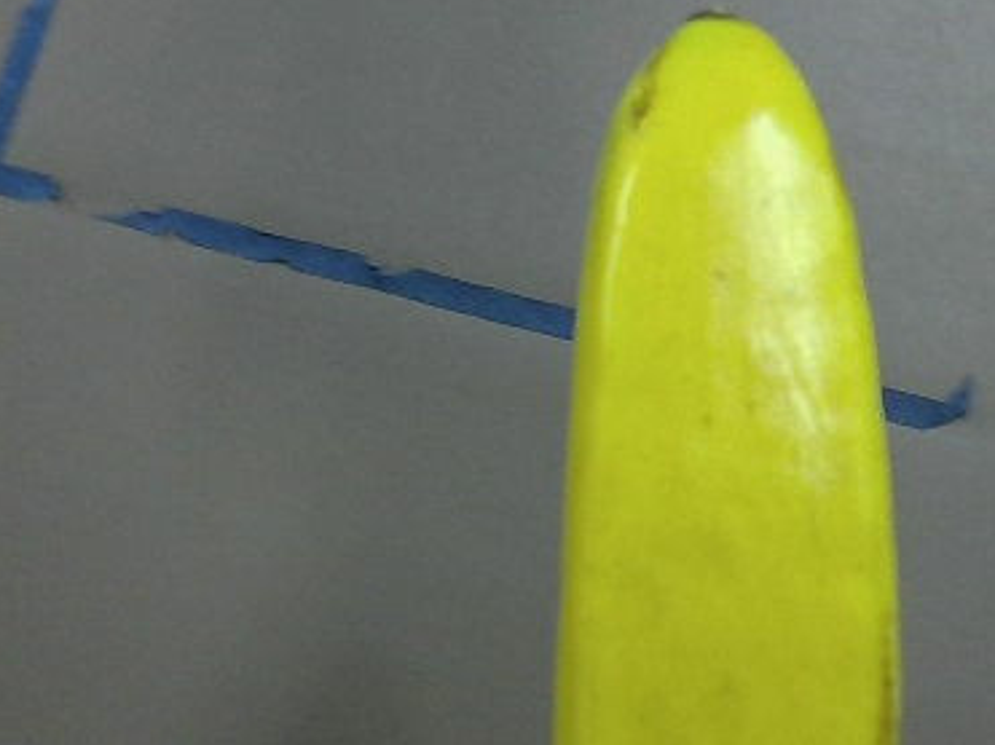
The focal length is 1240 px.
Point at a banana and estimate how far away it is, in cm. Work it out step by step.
Pixel: (730, 647)
Edges: (564, 533), (891, 533)
Span in the image = 891 - 564 = 327 px
Actual span ≈ 3.4 cm
Distance = focal length * actual span / span in the image = 1240 * 3.4 / 327 = 12.9 cm
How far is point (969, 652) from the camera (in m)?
0.359
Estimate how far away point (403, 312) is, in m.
0.381
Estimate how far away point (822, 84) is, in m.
0.394
